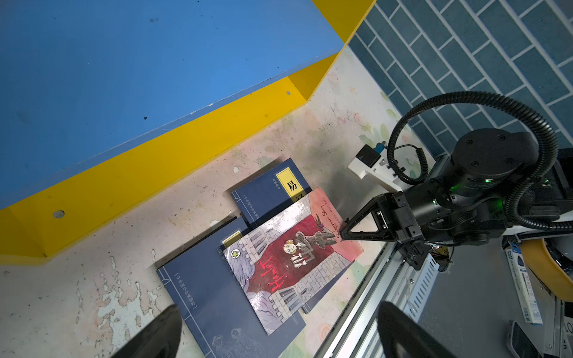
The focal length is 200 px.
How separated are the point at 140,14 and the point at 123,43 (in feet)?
0.139

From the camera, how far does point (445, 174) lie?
0.250m

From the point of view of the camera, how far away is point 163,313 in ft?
0.278

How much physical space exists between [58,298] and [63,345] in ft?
0.157

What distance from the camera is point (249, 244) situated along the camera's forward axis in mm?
309

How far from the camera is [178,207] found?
309 mm

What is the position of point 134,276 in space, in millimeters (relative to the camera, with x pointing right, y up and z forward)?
(-190, -99, 265)

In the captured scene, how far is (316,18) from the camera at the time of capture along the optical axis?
33.5 cm

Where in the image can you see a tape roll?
(545, 269)

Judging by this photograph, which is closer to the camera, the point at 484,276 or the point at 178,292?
the point at 178,292

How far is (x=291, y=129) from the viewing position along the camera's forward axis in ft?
1.432

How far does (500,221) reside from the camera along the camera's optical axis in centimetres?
27.3

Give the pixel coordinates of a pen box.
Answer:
(524, 285)

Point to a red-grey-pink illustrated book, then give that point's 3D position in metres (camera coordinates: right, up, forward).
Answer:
(288, 257), at (0.015, -0.094, 0.324)

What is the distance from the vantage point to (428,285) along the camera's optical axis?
1.479ft

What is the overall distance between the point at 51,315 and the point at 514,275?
1.011m

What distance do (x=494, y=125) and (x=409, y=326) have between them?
74.3 centimetres

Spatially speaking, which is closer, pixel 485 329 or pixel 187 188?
pixel 187 188

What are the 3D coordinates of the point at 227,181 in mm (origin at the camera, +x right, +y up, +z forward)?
(-90, 23, 353)

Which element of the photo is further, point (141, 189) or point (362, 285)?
point (362, 285)
